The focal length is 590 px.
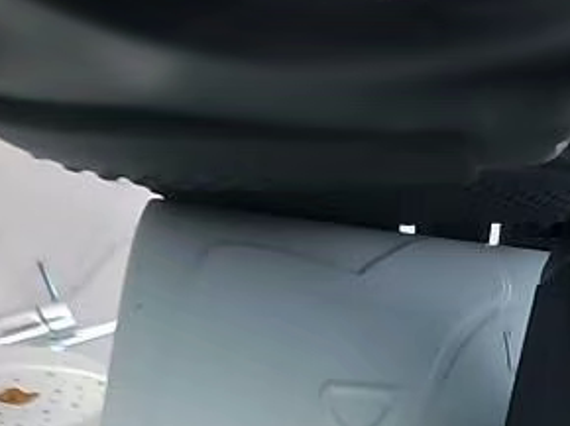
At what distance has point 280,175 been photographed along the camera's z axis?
7.2cm

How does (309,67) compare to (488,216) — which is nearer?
(309,67)

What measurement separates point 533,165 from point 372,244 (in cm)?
2.9

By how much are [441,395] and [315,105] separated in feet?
0.152

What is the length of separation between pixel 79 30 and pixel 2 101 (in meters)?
0.013

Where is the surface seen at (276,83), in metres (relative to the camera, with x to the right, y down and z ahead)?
(0.000, -0.012, 0.058)

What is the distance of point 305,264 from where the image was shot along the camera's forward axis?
0.088m

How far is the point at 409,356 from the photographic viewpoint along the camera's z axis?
82mm

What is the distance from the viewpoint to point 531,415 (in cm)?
6.8

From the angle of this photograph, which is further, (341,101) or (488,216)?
(488,216)

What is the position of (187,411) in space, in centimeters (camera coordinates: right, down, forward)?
(-1.3, 2.8, 8.4)

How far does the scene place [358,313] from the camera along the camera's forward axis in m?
0.085

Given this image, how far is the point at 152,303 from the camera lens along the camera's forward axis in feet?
0.287

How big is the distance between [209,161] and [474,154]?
2.9 cm

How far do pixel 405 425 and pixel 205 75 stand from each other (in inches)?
2.07

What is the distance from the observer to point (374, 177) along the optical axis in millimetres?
69

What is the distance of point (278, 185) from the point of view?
7.6 cm

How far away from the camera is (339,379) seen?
0.082 metres

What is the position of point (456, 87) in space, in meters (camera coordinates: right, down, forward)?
(0.016, -0.012, 0.056)
